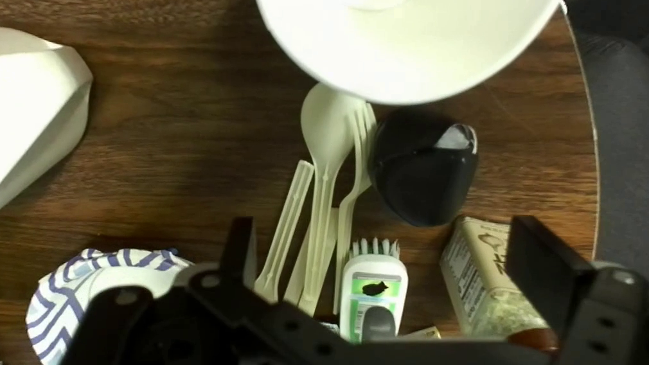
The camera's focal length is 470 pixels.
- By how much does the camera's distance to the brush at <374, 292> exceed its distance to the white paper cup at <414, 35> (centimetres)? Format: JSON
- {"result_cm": 9.8}
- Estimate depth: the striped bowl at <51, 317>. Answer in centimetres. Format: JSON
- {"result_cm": 30.0}
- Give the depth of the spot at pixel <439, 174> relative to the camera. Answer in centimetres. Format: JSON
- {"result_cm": 22.8}
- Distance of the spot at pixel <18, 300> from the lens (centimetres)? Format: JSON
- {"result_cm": 34.0}
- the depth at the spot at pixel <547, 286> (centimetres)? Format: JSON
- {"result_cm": 14.1}
